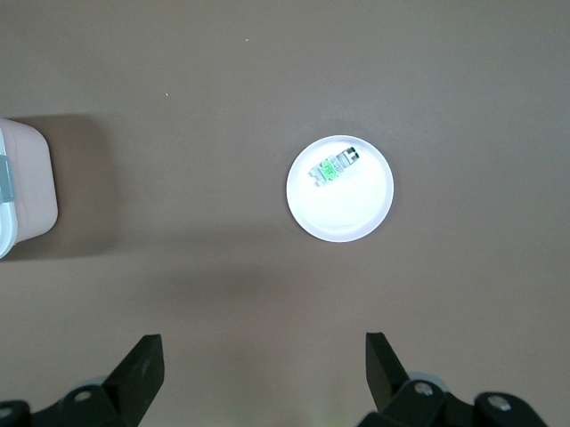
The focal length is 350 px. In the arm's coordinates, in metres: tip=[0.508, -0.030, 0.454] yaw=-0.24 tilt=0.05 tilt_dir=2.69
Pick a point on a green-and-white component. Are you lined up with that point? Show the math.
Green-and-white component: pixel (329, 169)
Spot straight below the gripper: (290, 221)
Offset right in the picture ~ 0.069 m
Offset up in the picture ~ 0.090 m
Picture right, in the arm's axes = (cos(yaw), sin(yaw)) = (cos(-0.24), sin(-0.24)) = (0.971, -0.238)
Picture up, in the arm's axes = (-sin(yaw), cos(yaw)) = (0.238, 0.971)
Move = offset right * picture right + offset up * picture up = 0.069 * (0.971, -0.238) + 0.090 * (0.238, 0.971) = (0.088, 0.071) m
New position = tip + move = (0.508, -0.030) + (0.088, 0.071) = (0.596, 0.041) m
Distance to move = sqrt(0.088**2 + 0.071**2) = 0.113 m
Lined up (within 0.02 m)? 0.113 >= 0.02, so no
